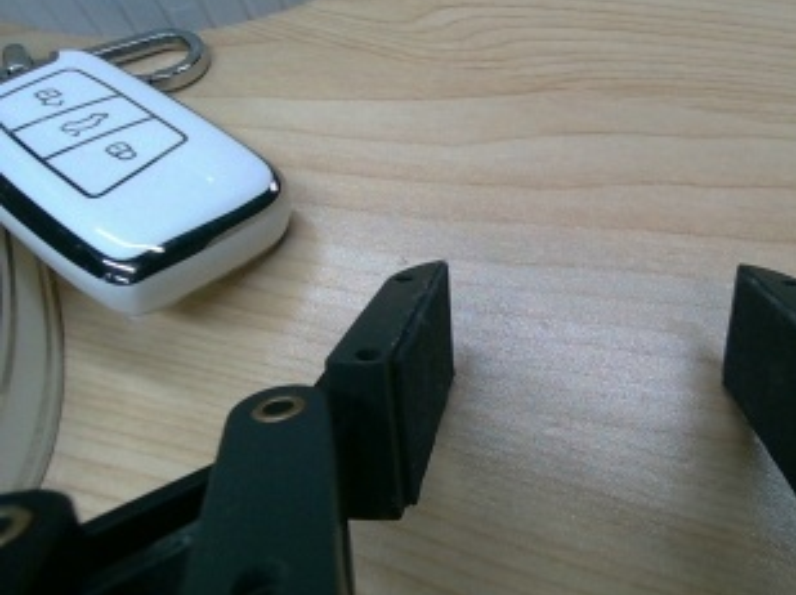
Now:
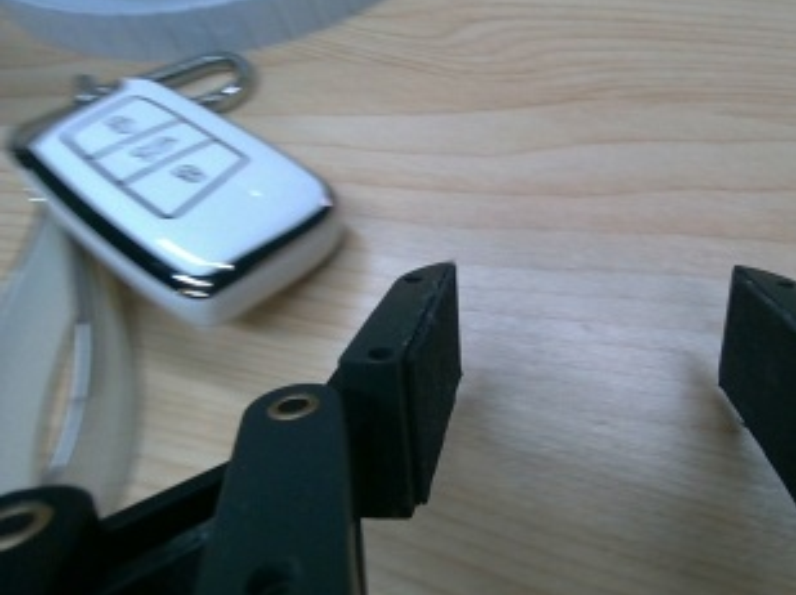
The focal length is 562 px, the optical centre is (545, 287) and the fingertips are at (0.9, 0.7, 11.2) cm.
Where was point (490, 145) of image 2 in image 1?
[453, 134]
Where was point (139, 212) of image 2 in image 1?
[61, 190]
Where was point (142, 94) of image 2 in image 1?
[78, 66]
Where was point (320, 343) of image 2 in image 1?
[262, 336]
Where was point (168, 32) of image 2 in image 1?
[118, 7]
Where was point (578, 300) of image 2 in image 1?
[537, 295]
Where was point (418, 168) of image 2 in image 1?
[377, 156]
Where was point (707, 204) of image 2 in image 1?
[675, 200]
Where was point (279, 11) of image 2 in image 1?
out of view
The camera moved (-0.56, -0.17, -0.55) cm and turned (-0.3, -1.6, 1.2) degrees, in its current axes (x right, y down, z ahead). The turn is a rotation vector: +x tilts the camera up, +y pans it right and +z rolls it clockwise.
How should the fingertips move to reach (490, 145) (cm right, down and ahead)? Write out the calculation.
In image 1: (453, 134)
Lens distortion: small
Corrected for the turn = (453, 134) rotated by (0.3, 1.6, -1.2) degrees = (466, 133)
Parallax in x = 466 − 490 = -24 px
Pixels from centre = 466 − 545 = -79 px
Depth = (focal length × move right − pixels from centre × move ahead) ÷ parallax = (562 × (-0.56) − (-79) × (-0.55)) ÷ (-24) = (-314.72 − 43.45) ÷ (-24) = -358.17 ÷ (-24) = 14.9 cm
Right of the camera = (x − centre x) × depth ÷ focal length = (490 − 545) × 14.9 ÷ 562 = -1.5 cm
Down from the camera = (y − centre y) × depth ÷ focal length = (145 − 287) × 14.9 ÷ 562 = -3.8 cm
From the fingertips = (right, down, depth) − fingertips = (-1.5, -3.8, 14.9) − (0.9, 0.7, 11.2) = (-2.4, -4.5, 3.7) cm
Is that point where the fingertips would close? no
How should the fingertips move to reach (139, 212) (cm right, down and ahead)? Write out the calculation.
In image 1: (61, 190)
Lens distortion: small
Corrected for the turn = (61, 190) rotated by (0.3, 1.6, -1.2) degrees = (85, 199)
Parallax in x = 85 − 139 = -54 px
Pixels from centre = 85 − 545 = -460 px
Depth = (focal length × move right − pixels from centre × move ahead) ÷ parallax = (562 × (-0.56) − (-460) × (-0.55)) ÷ (-54) = (-314.72 − 253) ÷ (-54) = -567.72 ÷ (-54) = 10.5 cm
Right of the camera = (x − centre x) × depth ÷ focal length = (139 − 545) × 10.5 ÷ 562 = -7.6 cm
Down from the camera = (y − centre y) × depth ÷ focal length = (212 − 287) × 10.5 ÷ 562 = -1.4 cm
From the fingertips = (right, down, depth) − fingertips = (-7.6, -1.4, 10.5) − (0.9, 0.7, 11.2) = (-8.5, -2.1, -0.7) cm
Is that point where the fingertips would close? no
